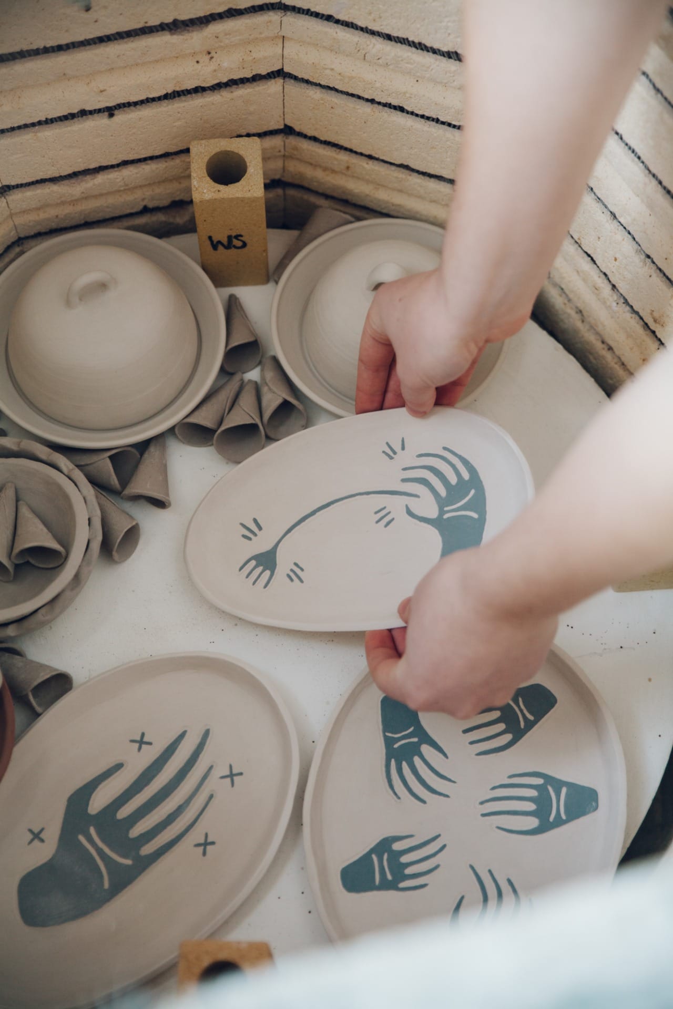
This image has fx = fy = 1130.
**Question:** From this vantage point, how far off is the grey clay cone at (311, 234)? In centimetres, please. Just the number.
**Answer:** 91.1

